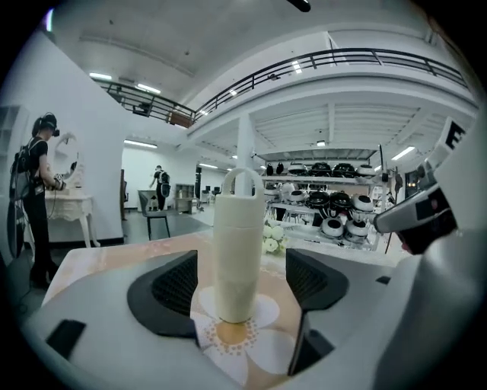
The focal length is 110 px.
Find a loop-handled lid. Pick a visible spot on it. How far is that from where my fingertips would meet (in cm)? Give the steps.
Where the fingertips would meet: at (252, 247), depth ~ 11.0 cm
Loop-handled lid: at (236, 212), depth ~ 11.4 cm
Ahead = object depth - fingertip depth = 11.4 - 11.0 = 0.4 cm
Right of the fingertips ~ -1.6 cm
Down from the fingertips ~ -3.6 cm
Straight-line distance = sqrt(ahead**2 + right**2 + down**2) = sqrt(0.4**2 + (-1.6)**2 + (-3.6)**2) = 4.0 cm
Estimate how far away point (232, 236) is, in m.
0.116
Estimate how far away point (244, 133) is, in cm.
196.6
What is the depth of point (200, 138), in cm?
310.5
